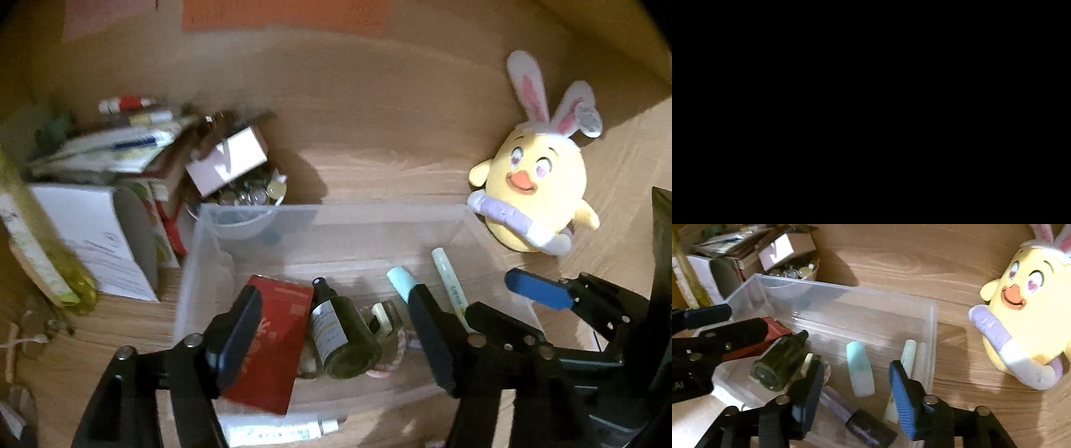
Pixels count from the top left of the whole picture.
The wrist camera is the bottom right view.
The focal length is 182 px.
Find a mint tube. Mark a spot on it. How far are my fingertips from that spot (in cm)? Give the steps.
Where the fingertips would meet: at (856, 370), depth ~ 12.9 cm
Mint tube: at (859, 368), depth ~ 19.1 cm
Ahead = object depth - fingertip depth = 19.1 - 12.9 = 6.2 cm
Right of the fingertips ~ 0.4 cm
Down from the fingertips ~ 1.4 cm
Distance = sqrt(ahead**2 + right**2 + down**2) = sqrt(6.2**2 + 0.4**2 + 1.4**2) = 6.4 cm
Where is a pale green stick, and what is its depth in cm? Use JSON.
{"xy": [908, 357], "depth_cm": 20.5}
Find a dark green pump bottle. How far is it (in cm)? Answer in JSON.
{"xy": [779, 360], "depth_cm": 16.7}
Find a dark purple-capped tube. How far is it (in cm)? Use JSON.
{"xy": [858, 422], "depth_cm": 14.3}
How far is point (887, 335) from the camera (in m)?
0.236
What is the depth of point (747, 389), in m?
0.192
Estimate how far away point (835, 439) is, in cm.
15.4
